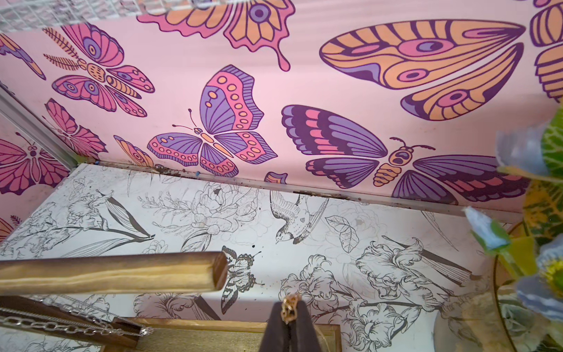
Depth to the point at (45, 169), please. (Unit: cm) Return JSON. -> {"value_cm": 62.2}
How far into the scene is the point at (164, 87), counting from the camera in cm? Return JSON. -> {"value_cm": 39.2}
What's farther from the viewpoint: the point at (316, 61) or the point at (185, 271)? Return JSON. -> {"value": "point at (316, 61)"}
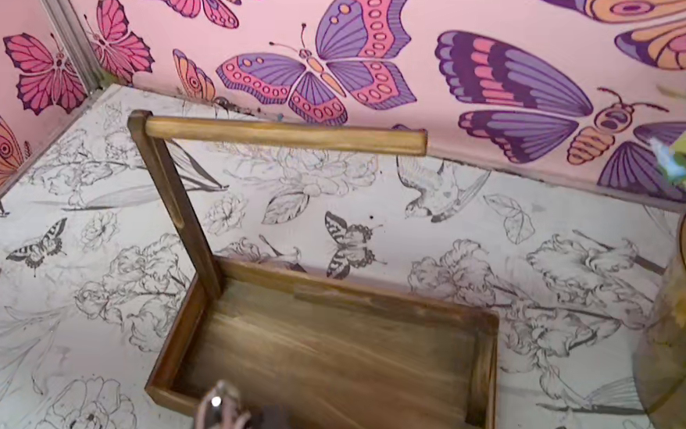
Depth to the point at (529, 6), please. (Unit: cm) Return JSON. -> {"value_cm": 54.8}
How far into the scene is the point at (504, 248), counting from the camera in cm? Return JSON. -> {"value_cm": 61.1}
What's farther from the viewpoint: the point at (162, 159) or the point at (301, 319)? Return JSON. -> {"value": "point at (301, 319)"}
